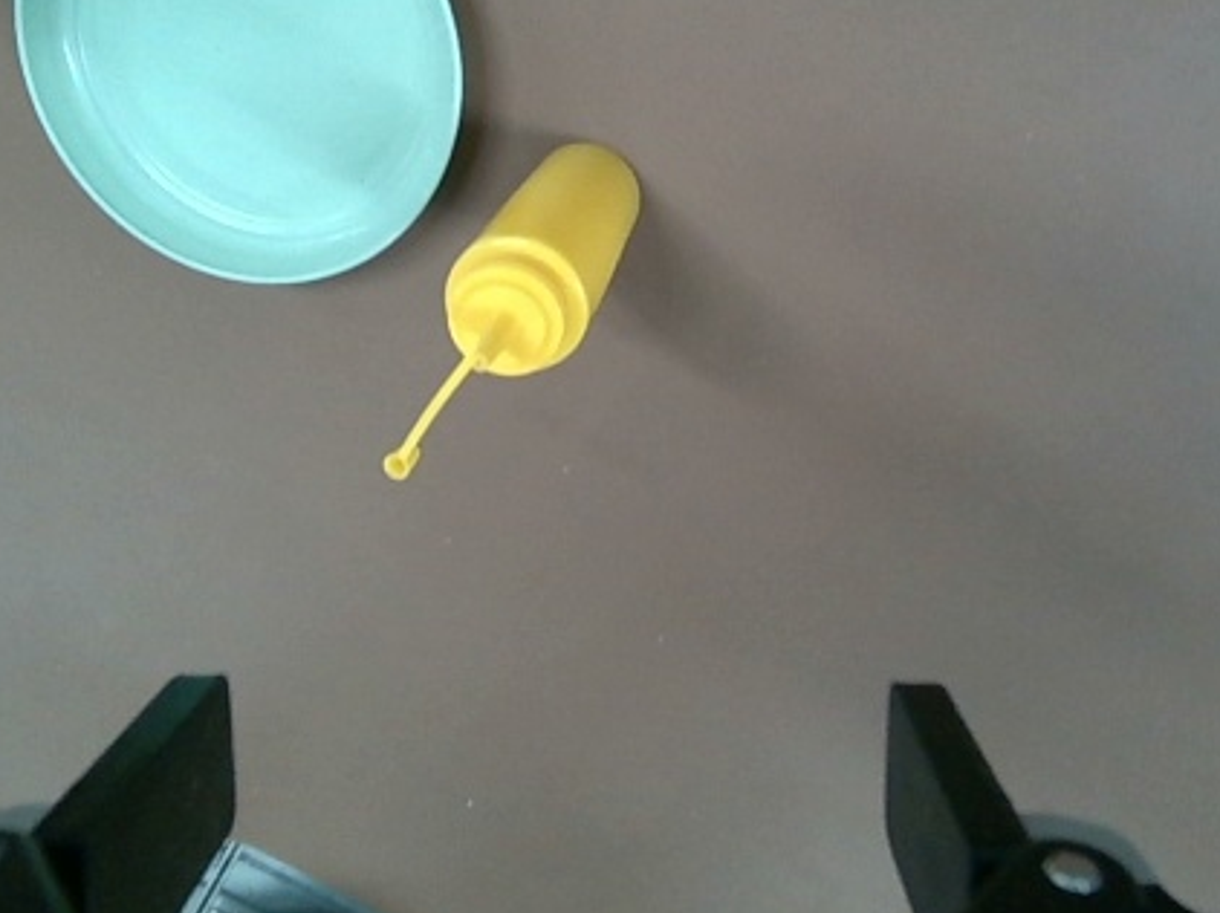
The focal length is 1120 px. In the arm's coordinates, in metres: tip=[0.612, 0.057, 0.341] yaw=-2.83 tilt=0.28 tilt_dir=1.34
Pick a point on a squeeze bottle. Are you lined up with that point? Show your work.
Squeeze bottle: at (524, 293)
Spot straight below the gripper: (724, 164)
Offset right in the picture: about -0.053 m
Offset up in the picture: about -0.008 m
Picture right, in the arm's axes = (cos(yaw), sin(yaw)) = (cos(-2.83), sin(-2.83)) = (-0.952, -0.307)
Picture up, in the arm's axes = (-sin(yaw), cos(yaw)) = (0.307, -0.952)
Move = offset right * picture right + offset up * picture up = -0.053 * (-0.952, -0.307) + (-0.008) * (0.307, -0.952) = (0.048, 0.024) m
Goal = tip + move = (0.612, 0.057) + (0.048, 0.024) = (0.660, 0.081) m
Distance to move = sqrt(0.048^2 + 0.024^2) = 0.054 m
Lined up (within 0.02 m)? 0.054 >= 0.02, so no
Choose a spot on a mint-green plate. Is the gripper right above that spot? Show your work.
Mint-green plate: at (241, 56)
Spot straight below the gripper: (724, 164)
Offset right in the picture: about -0.212 m
Offset up in the picture: about 0.045 m
Picture right, in the arm's axes = (cos(yaw), sin(yaw)) = (cos(-2.83), sin(-2.83)) = (-0.952, -0.307)
Picture up, in the arm's axes = (-sin(yaw), cos(yaw)) = (0.307, -0.952)
Move = offset right * picture right + offset up * picture up = -0.212 * (-0.952, -0.307) + 0.045 * (0.307, -0.952) = (0.216, 0.022) m
Goal = tip + move = (0.612, 0.057) + (0.216, 0.022) = (0.828, 0.079) m
Distance to move = sqrt(0.216^2 + 0.022^2) = 0.217 m
Lined up (within 0.02 m)? 0.217 >= 0.02, so no
